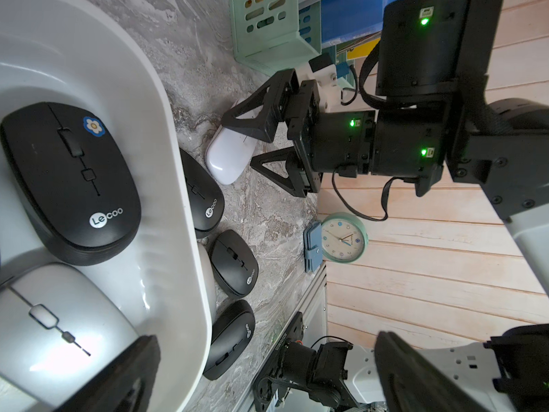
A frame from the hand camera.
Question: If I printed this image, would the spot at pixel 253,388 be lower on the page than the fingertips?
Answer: Yep.

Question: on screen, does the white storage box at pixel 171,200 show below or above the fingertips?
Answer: Above.

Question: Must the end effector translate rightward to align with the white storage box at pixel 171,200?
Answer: Nope.

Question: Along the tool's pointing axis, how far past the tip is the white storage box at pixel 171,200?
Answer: Approx. 84 mm.

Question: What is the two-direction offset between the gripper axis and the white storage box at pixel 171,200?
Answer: 66 mm to the left, then 22 mm up.

